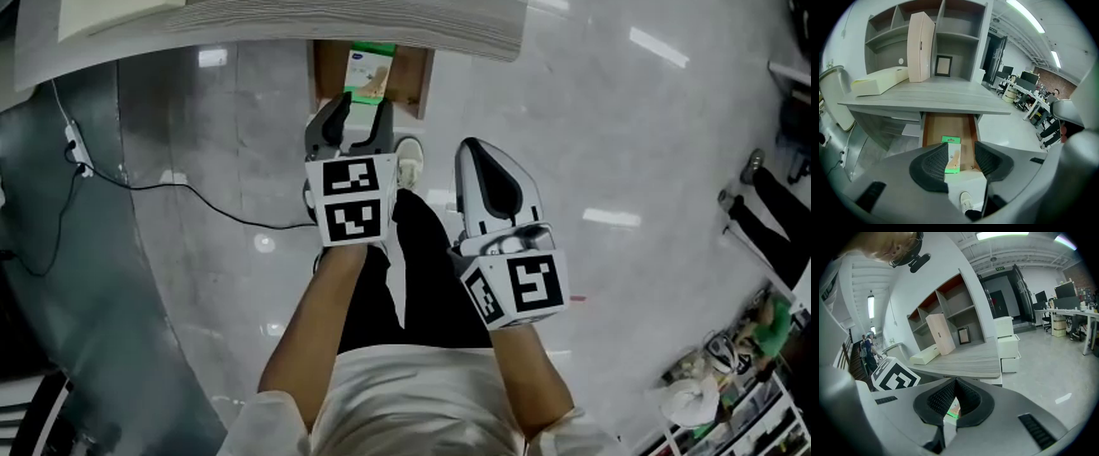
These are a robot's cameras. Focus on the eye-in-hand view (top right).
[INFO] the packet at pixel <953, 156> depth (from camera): 195 millimeters
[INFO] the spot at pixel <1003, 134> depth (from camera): 1011 millimeters
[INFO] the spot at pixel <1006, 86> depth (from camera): 2471 millimeters
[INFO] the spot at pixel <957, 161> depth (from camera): 191 millimeters
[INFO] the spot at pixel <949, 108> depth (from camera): 153 millimeters
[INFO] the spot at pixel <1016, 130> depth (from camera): 1128 millimeters
